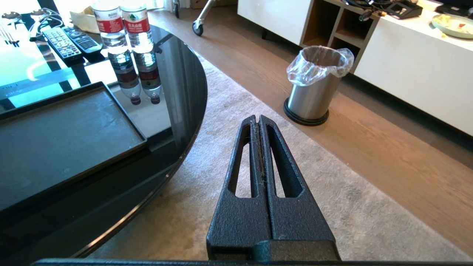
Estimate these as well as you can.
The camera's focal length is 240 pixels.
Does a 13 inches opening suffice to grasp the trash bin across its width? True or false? true
